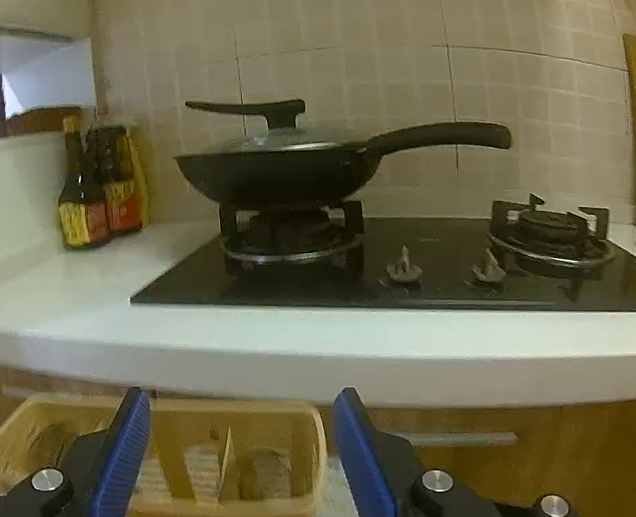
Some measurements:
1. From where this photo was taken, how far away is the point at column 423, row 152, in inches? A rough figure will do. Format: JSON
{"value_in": 34}
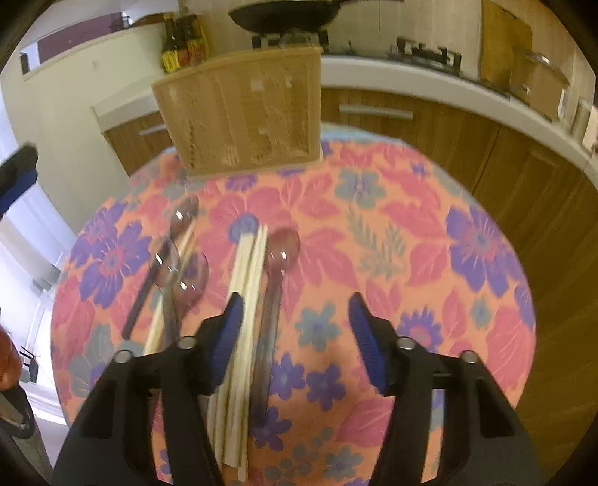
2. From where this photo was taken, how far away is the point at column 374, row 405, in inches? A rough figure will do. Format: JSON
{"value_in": 5}
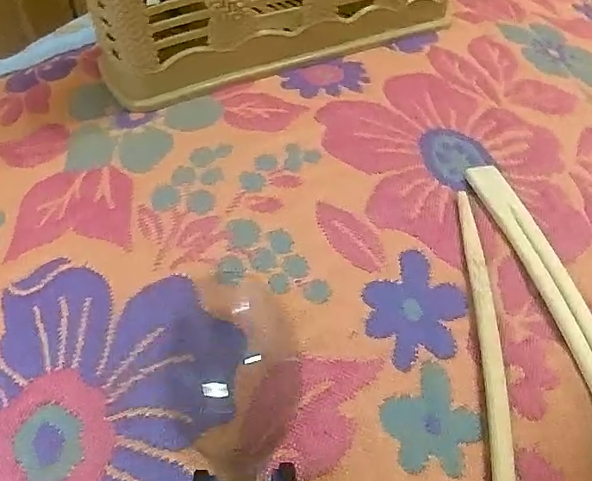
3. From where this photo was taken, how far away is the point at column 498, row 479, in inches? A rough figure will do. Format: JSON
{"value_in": 5}
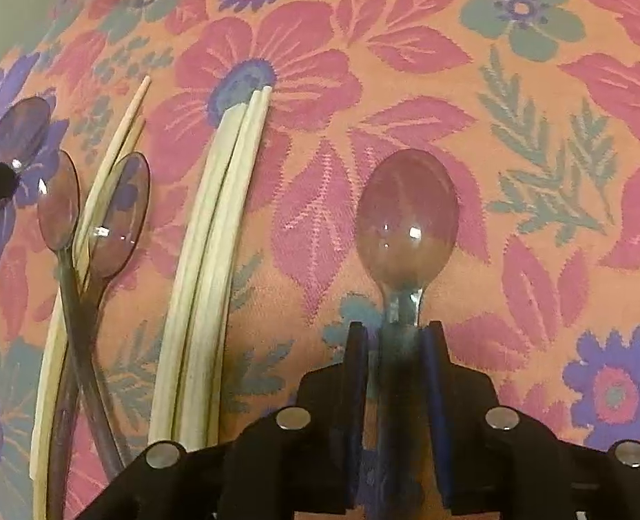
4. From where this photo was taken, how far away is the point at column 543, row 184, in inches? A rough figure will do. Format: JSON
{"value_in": 5}
